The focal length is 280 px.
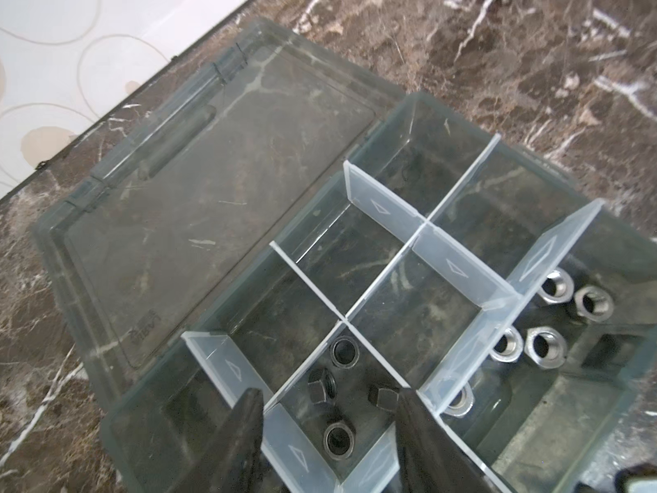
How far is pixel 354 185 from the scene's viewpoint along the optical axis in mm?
195

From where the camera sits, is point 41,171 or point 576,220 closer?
point 576,220

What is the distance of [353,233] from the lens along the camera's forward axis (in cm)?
22.4

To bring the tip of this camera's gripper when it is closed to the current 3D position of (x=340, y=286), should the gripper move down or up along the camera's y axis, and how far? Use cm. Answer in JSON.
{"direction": "up", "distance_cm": 2.2}

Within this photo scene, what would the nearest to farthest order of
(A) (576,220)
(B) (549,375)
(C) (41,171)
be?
(A) (576,220)
(B) (549,375)
(C) (41,171)

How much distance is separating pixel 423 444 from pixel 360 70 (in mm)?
289

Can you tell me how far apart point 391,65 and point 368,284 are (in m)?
0.201

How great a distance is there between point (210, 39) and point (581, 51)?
0.372 metres

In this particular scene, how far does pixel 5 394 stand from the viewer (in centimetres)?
23.3

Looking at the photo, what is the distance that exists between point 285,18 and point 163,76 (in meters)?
0.149

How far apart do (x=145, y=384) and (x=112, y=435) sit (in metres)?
0.031

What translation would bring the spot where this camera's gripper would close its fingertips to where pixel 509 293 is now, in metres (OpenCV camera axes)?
(0.097, -0.027, 0.053)

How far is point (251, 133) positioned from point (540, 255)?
0.829 feet

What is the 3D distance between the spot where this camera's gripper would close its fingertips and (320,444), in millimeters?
120

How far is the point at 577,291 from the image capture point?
18.8cm

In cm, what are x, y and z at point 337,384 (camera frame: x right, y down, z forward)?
(0.6, 9.2, 19.7)

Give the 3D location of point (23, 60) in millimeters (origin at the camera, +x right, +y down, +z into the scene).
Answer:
(-294, -167, 266)

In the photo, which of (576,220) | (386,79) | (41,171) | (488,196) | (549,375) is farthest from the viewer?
(41,171)

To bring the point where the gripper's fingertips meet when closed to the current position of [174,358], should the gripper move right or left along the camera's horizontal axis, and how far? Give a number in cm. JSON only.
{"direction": "left", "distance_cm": 9.9}

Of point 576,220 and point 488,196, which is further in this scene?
point 488,196

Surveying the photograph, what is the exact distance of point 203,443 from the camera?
0.655 ft

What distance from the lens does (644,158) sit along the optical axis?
8.31 inches

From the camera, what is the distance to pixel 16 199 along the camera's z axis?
28.9 cm

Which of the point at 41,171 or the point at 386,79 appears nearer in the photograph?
the point at 386,79

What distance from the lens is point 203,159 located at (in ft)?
0.880

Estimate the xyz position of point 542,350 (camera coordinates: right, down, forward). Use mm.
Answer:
(141, 64, 182)

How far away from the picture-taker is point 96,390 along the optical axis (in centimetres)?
22.3
